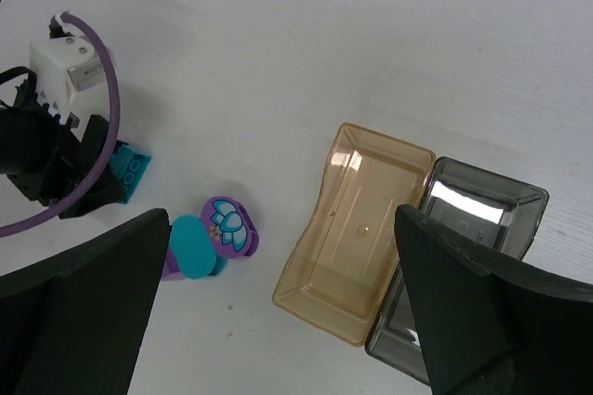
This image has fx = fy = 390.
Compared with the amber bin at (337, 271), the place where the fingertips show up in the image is higher.
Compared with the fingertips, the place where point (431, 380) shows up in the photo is lower.
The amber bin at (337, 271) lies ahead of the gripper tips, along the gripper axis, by 0.078 m.
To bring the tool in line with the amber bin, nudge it right.
